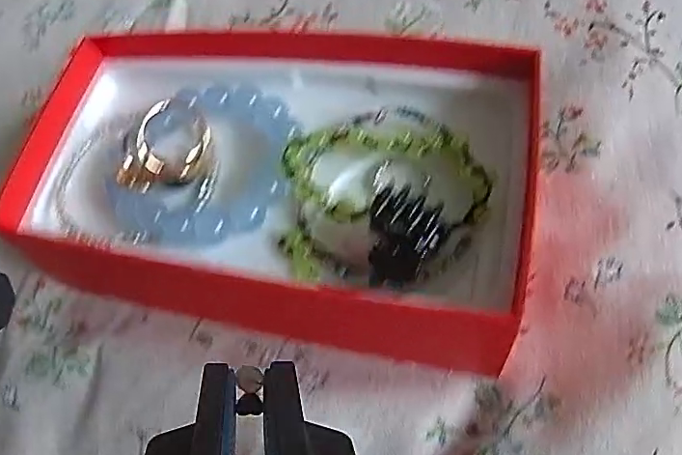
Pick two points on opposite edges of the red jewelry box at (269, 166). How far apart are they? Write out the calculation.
Actual span ≈ 10.6 cm
Edge pixels: (247, 327), (289, 33)
Apparent span = √((289 - 247)² + (327 - 33)²) = 297 px
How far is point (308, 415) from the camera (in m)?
0.190
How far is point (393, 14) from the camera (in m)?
0.260
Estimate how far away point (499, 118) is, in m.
0.179
